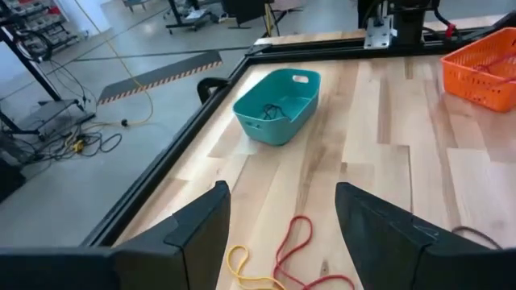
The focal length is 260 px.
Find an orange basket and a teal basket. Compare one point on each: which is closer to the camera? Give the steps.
Orange basket: at (477, 81), depth ≈ 37.0 cm
Teal basket: at (272, 109), depth ≈ 49.6 cm
Comparison: 37.0 < 49.6
Answer: orange basket
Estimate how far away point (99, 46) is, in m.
4.757
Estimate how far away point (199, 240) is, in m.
0.069
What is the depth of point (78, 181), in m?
1.901
